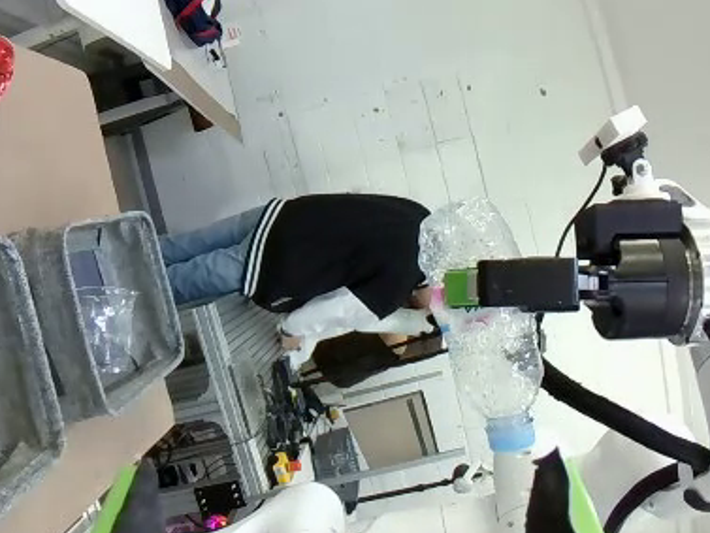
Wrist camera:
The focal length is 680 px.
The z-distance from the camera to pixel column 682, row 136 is 2.9 m.
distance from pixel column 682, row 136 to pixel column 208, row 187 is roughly 2.3 m
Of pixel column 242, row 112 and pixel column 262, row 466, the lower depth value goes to pixel column 262, row 466.
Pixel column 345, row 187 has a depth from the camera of 3.4 m.
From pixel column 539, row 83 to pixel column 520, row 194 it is 0.6 m.
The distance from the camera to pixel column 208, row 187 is 3.4 m.
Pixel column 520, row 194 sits 3.5 m from the camera.
